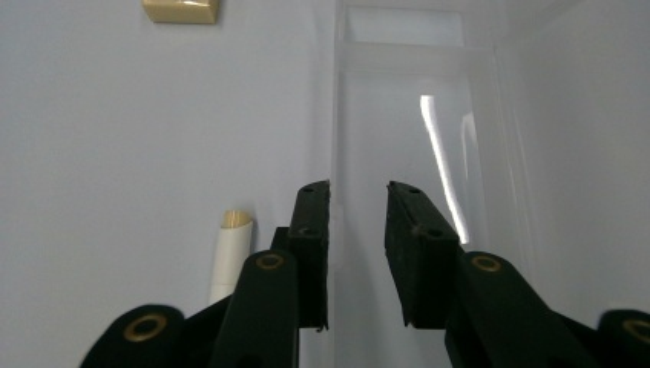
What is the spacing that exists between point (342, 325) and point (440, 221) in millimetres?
72

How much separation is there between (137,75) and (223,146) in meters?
0.058

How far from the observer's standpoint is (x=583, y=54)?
6.79 inches

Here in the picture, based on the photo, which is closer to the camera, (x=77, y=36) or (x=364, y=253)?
(x=364, y=253)

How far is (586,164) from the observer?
0.154 metres

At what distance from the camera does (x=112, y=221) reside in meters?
0.139

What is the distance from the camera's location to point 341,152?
152 millimetres

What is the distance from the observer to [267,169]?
0.486 ft

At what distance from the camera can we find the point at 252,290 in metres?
0.064

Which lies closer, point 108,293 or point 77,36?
point 108,293

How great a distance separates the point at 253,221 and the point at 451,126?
3.98 inches

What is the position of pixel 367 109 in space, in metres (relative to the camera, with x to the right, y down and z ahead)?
(0.020, -0.035, 0.159)

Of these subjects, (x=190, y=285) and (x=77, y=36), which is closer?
(x=190, y=285)

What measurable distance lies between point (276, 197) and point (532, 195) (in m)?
0.114

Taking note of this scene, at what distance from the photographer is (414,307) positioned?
0.250 ft

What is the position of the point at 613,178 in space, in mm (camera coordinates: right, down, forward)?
(133, -2, 152)

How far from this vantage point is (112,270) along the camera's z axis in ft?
0.437
